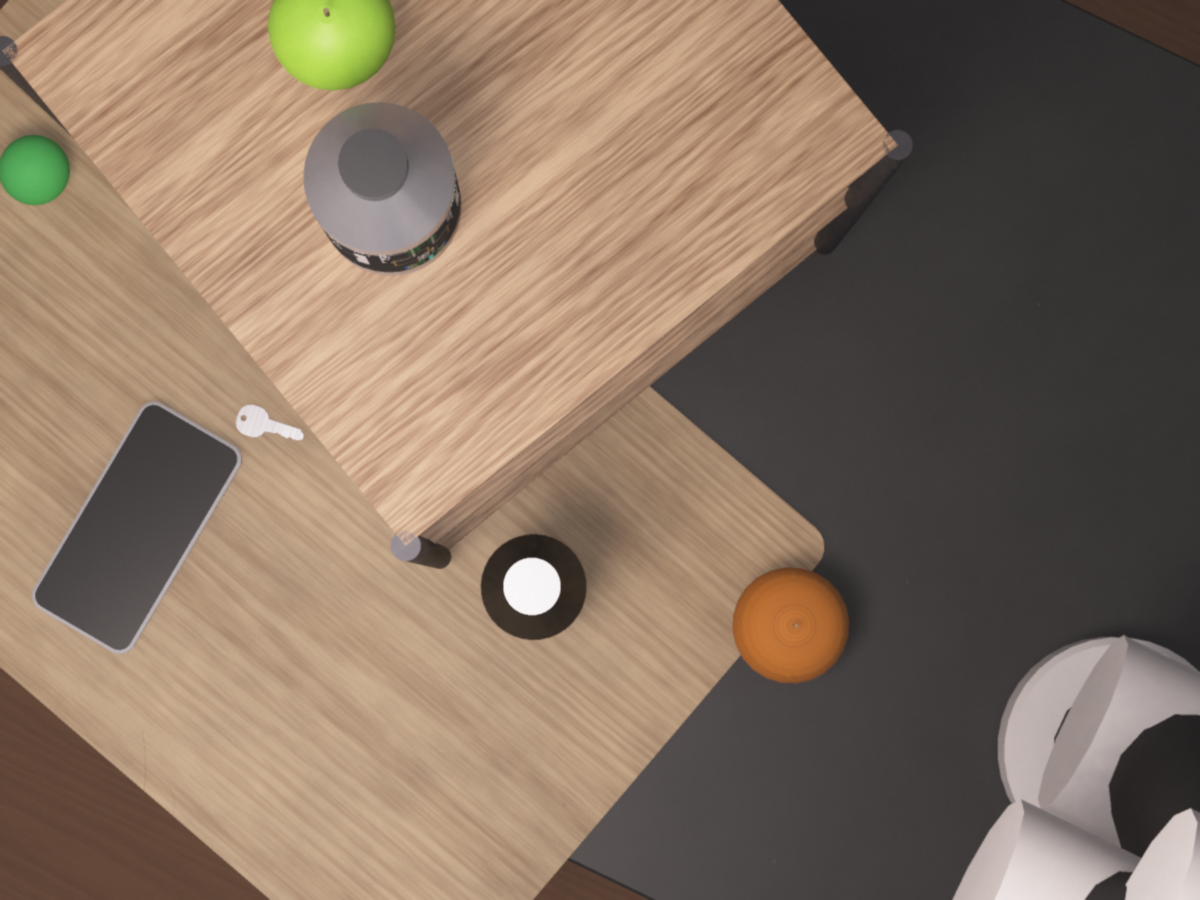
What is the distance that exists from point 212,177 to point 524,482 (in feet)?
1.410

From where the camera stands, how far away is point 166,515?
1.771m

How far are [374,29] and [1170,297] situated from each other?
2.110 ft

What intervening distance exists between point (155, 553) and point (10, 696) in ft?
2.473

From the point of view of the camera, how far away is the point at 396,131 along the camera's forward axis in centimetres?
128.6

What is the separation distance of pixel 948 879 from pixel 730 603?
215 mm

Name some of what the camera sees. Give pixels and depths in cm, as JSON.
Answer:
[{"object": "phone", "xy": [137, 527], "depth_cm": 177.1}, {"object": "bottle", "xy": [533, 587], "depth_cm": 155.0}]

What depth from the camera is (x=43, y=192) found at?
1755mm

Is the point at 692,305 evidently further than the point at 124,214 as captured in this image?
No

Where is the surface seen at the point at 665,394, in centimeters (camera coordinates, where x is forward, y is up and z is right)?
(179.0, 3.4, 4.0)

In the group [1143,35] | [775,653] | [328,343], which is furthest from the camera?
[1143,35]

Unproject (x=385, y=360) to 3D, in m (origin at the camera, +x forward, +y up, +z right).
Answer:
(1.396, 0.043, -0.103)

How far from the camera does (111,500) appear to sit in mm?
1772

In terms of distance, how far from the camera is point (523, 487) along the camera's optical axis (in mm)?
1777

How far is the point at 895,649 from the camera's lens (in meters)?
1.784

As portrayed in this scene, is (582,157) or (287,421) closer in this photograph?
(582,157)

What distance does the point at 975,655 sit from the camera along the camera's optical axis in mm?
1784

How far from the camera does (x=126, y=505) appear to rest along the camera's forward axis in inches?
69.74
